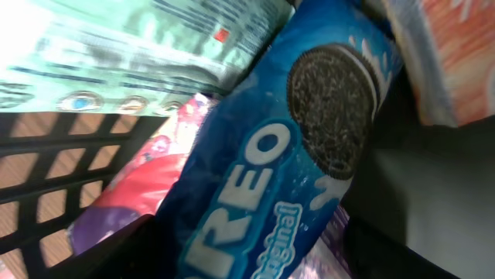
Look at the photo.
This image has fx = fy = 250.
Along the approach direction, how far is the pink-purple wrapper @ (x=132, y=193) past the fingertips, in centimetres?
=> Estimated 2.5 centimetres.
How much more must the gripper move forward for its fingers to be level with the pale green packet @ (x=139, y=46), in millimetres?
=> 15 millimetres more.
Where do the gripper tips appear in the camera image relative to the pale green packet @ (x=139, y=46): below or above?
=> The gripper tips appear below the pale green packet @ (x=139, y=46) in the camera image.
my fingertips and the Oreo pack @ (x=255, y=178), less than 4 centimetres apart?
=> yes
